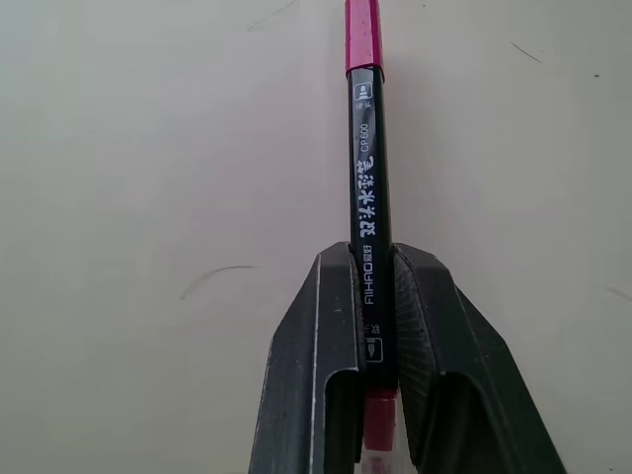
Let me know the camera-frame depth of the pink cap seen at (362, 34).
Roughly 10.2 centimeters from the viewpoint.

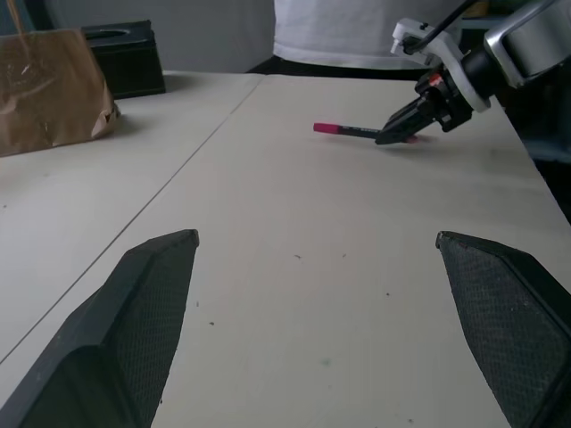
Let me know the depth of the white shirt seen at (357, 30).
Roughly 60.1 centimeters from the viewpoint.

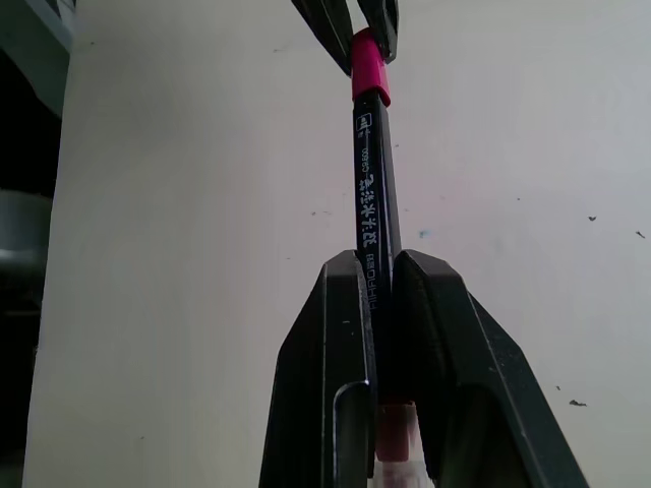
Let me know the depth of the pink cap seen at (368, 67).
Roughly 11.4 centimeters from the viewpoint.

